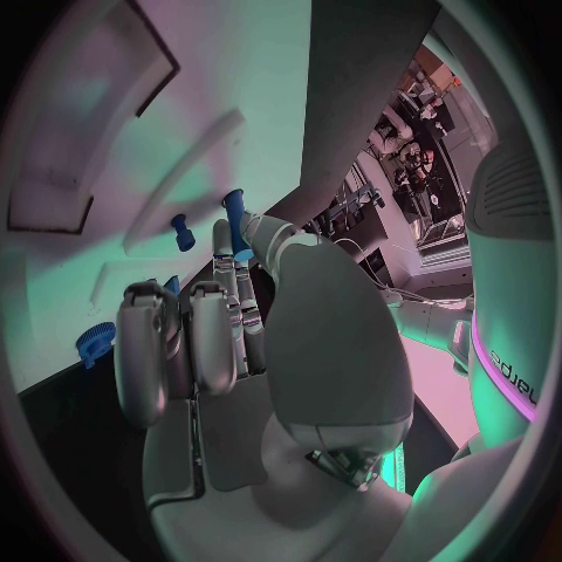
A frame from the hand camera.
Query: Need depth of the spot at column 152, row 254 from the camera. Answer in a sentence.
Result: Along the camera's viewing axis, the spot at column 152, row 254 is 0.112 m out.
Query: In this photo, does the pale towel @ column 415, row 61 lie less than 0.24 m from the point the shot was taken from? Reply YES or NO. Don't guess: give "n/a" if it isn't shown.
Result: n/a
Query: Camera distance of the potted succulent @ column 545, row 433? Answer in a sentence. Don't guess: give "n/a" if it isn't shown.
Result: n/a
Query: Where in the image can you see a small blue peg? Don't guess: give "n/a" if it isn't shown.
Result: column 234, row 216
